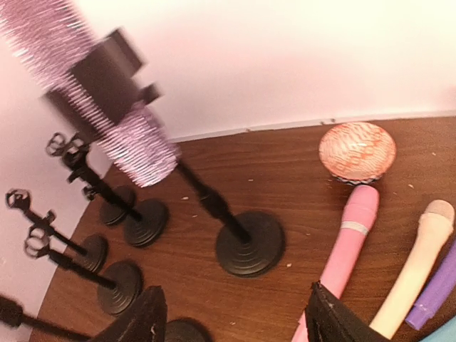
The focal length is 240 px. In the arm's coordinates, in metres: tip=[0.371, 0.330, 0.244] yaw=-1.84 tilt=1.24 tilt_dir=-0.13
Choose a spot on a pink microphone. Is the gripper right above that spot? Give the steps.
Pink microphone: pixel (360, 211)
Where the gripper would land: (303, 334)
Gap right in the picture ≈ 0.099 m
Gap up in the picture ≈ 0.132 m
Picture right, in the arm's axes = (cos(yaw), sin(yaw)) = (cos(-1.84), sin(-1.84)) = (-0.266, -0.964)
Picture up, in the arm's axes = (-sin(yaw), cos(yaw)) = (0.964, -0.266)
Move = gap right × picture right + gap up × picture up = 0.099 × (-0.266, -0.964) + 0.132 × (0.964, -0.266) = (0.101, -0.131) m
Goal = tip + move = (0.371, 0.330) + (0.101, -0.131) = (0.472, 0.199) m
Length of the move = √(0.101² + (-0.131)²) = 0.165 m
Lined up (within 0.02 m)? 0.165 ≥ 0.02, so no
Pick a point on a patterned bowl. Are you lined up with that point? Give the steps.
Patterned bowl: pixel (357, 149)
Where the gripper would land: (303, 334)
Gap right in the picture ≈ 0.143 m
Gap up in the picture ≈ 0.259 m
Picture right, in the arm's axes = (cos(yaw), sin(yaw)) = (cos(-1.84), sin(-1.84)) = (-0.266, -0.964)
Picture up, in the arm's axes = (-sin(yaw), cos(yaw)) = (0.964, -0.266)
Move = gap right × picture right + gap up × picture up = 0.143 × (-0.266, -0.964) + 0.259 × (0.964, -0.266) = (0.212, -0.207) m
Goal = tip + move = (0.371, 0.330) + (0.212, -0.207) = (0.583, 0.123) m
Length of the move = √(0.212² + (-0.207)²) = 0.296 m
Lined up (within 0.02 m)? 0.296 ≥ 0.02, so no
